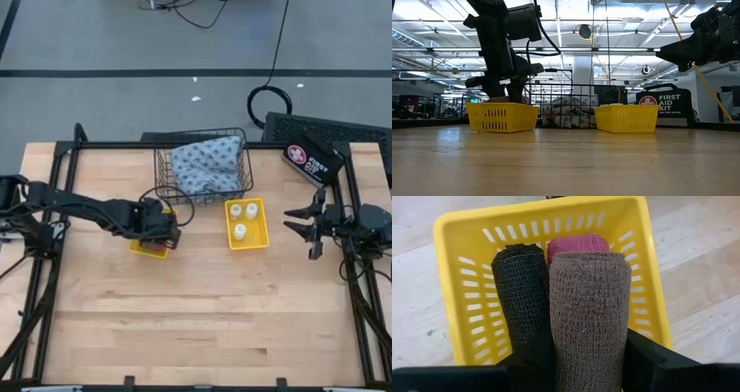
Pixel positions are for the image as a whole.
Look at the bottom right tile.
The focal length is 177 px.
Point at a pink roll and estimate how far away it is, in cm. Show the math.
Pixel: (574, 242)
Edge pixels: (547, 251), (605, 240)
Apparent size = √((605 − 547)² + (251 − 240)²) = 59 px
Actual size ≈ 3.5 cm
Distance from the camera = focal length × actual size / apparent size = 177 × 3.5 / 59 = 10.5 cm
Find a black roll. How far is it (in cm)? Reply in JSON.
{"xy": [520, 285], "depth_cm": 10.5}
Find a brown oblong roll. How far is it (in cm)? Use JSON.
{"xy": [590, 315], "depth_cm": 6.9}
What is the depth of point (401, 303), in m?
0.136
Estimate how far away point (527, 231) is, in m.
0.107
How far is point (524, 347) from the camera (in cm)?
7.1
